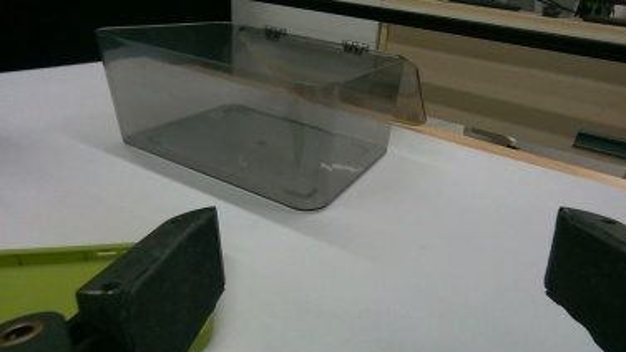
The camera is 6.1 in above the table.
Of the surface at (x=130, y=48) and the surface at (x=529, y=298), the surface at (x=529, y=298) is lower.
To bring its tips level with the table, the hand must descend 3.7 in.
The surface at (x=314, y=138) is 2.4 in above the table.
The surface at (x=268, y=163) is 1.3 in above the table.
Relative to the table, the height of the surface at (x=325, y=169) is 1.4 in.
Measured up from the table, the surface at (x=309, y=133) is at 2.5 in.
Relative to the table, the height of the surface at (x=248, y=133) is 2.0 in.
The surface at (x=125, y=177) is 0.0 in above the table.
